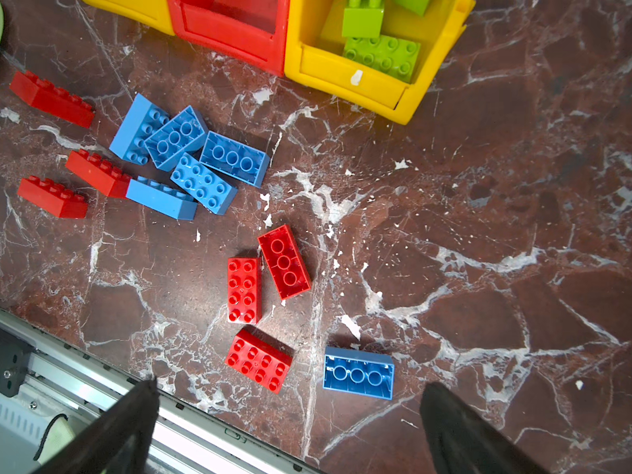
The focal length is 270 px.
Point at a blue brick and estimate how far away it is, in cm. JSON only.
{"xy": [357, 371], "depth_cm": 26.4}
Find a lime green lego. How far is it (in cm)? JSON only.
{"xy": [387, 53], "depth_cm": 23.8}
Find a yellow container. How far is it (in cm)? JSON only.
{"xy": [317, 66], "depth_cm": 23.2}
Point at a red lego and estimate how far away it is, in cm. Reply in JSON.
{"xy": [34, 90], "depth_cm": 26.3}
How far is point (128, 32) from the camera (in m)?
0.310
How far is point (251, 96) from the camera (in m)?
0.286
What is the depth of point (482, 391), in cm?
25.6
